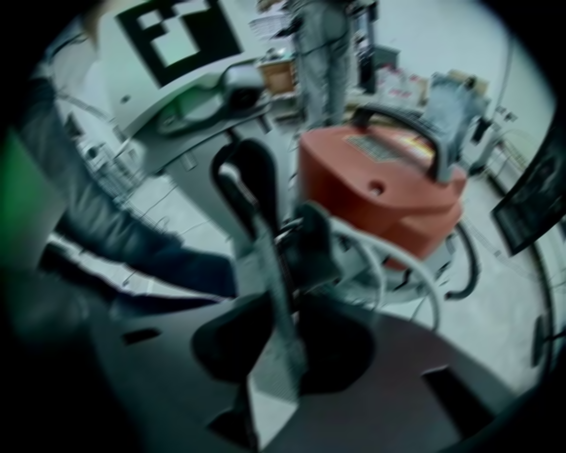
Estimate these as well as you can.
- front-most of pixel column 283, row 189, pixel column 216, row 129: Pixel column 216, row 129
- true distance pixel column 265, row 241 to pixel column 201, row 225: 84.1 centimeters
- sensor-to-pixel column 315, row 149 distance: 11.8 centimeters
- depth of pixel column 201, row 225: 77.1 centimeters
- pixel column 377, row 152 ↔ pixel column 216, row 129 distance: 14.7 centimeters
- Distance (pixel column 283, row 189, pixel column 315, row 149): 5.2 centimeters
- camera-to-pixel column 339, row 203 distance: 10.2 centimeters
